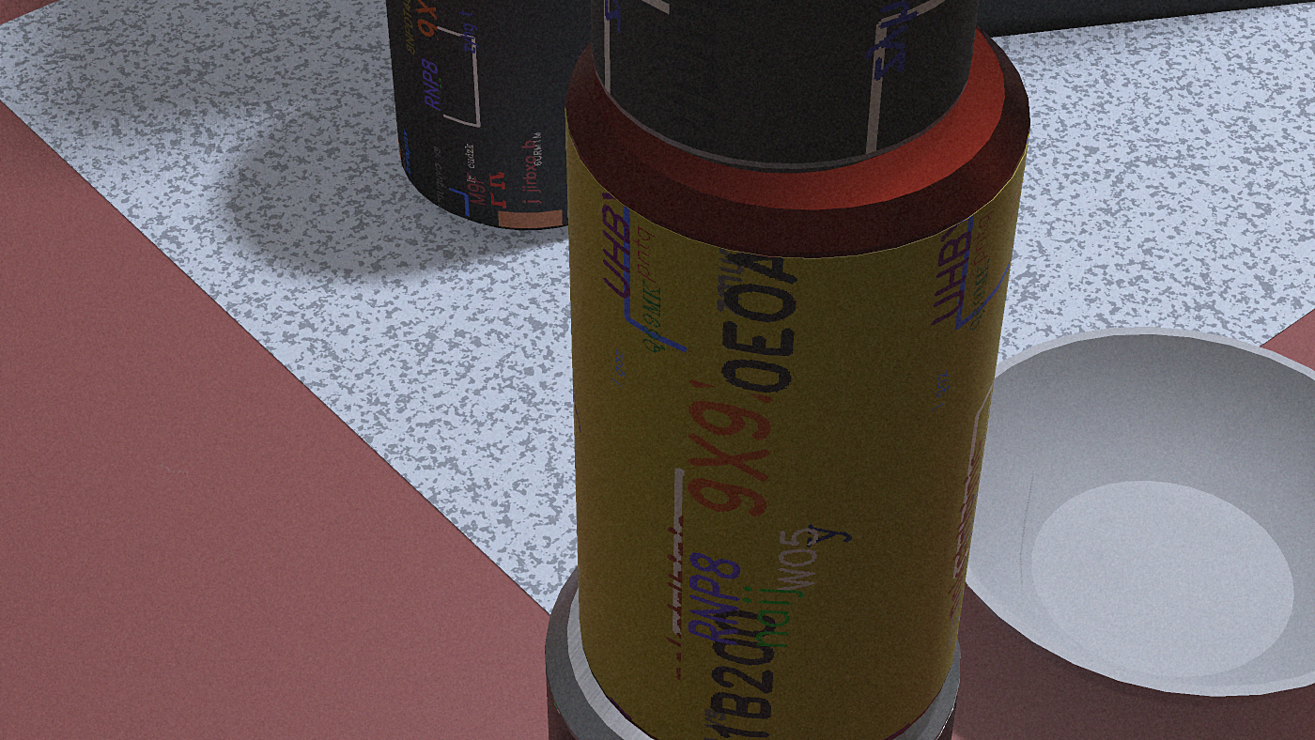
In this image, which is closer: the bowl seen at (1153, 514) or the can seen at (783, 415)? can
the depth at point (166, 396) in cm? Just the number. 66.8
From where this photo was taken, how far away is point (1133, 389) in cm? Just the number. 64.2
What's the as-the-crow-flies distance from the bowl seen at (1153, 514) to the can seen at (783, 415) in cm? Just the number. 32.0
